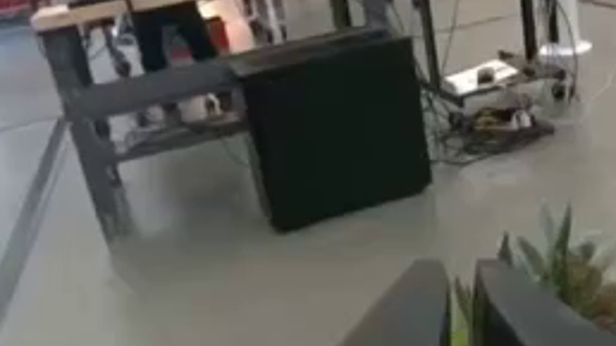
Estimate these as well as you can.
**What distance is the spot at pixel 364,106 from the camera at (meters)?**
2.60

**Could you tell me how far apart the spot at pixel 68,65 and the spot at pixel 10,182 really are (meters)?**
1.16

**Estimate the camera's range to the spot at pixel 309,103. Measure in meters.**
2.53

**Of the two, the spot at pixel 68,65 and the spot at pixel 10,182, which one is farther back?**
spot at pixel 10,182

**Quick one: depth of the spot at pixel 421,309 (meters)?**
0.09

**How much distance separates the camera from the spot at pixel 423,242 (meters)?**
2.30

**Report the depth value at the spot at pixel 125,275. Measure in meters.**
2.49

